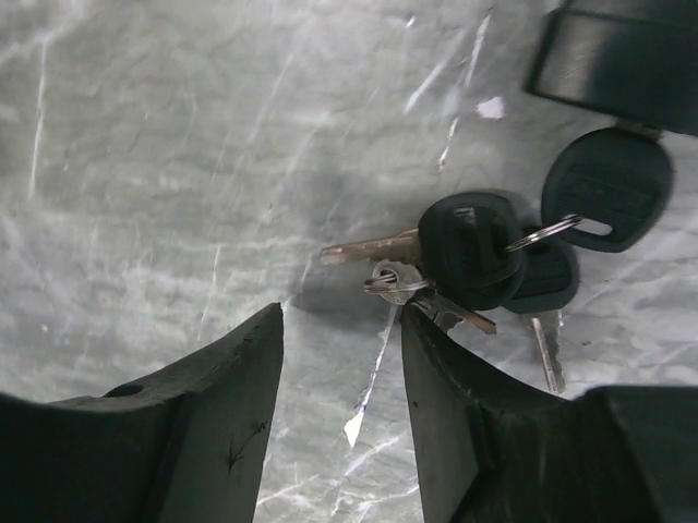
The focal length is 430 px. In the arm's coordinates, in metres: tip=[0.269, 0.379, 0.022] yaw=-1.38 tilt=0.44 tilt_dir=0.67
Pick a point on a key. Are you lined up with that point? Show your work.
Key: pixel (612, 179)
Where the gripper would land: (345, 302)
Error right in the image ~ 0.070 m
Error up in the image ~ 0.056 m
Image right, in the arm's axes = (cos(yaw), sin(yaw)) = (cos(-1.38), sin(-1.38)) = (0.190, -0.982)
Image up, in the arm's axes = (-sin(yaw), cos(yaw)) = (0.982, 0.190)
Move = error right * image right + error up * image up = 0.070 * (0.190, -0.982) + 0.056 * (0.982, 0.190) = (0.068, -0.058) m
Target = tip + move = (0.269, 0.379) + (0.068, -0.058) = (0.337, 0.321) m
Length of the move = sqrt(0.068**2 + (-0.058)**2) = 0.089 m
Lined up (within 0.02 m)? 0.089 >= 0.02, so no
